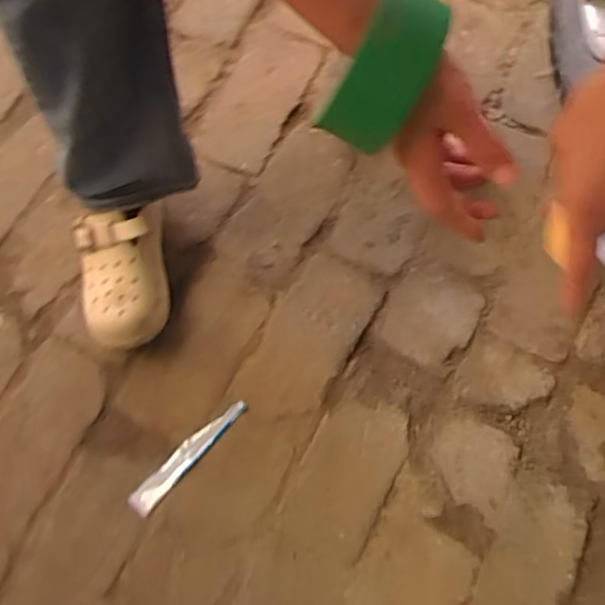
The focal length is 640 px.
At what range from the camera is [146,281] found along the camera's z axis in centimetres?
79.1

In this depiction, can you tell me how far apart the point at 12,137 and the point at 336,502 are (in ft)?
2.240

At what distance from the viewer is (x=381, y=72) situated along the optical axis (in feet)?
1.192

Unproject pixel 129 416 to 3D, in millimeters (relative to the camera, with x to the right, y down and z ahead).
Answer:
(-218, 144, 805)

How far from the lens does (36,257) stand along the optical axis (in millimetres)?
880

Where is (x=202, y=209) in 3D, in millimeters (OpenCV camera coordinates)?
(-135, -126, 866)

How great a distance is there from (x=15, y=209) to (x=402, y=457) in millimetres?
632

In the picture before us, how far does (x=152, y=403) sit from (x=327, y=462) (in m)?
0.231

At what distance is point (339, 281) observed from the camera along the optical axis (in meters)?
0.844

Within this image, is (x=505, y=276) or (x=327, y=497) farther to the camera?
(x=505, y=276)

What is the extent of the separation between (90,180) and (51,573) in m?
0.461

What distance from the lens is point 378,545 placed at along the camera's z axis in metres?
0.747

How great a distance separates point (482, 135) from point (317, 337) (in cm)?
46.9

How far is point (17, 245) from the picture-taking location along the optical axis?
0.890 m

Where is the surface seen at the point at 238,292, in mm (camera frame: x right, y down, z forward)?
(-85, -13, 846)

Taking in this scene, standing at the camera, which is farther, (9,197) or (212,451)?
(9,197)

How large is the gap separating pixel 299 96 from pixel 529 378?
50.7 cm

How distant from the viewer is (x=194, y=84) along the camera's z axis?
932 millimetres

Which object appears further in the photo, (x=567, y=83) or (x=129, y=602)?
(x=567, y=83)

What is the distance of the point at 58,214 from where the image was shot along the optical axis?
2.916 ft

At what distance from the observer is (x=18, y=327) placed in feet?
2.773
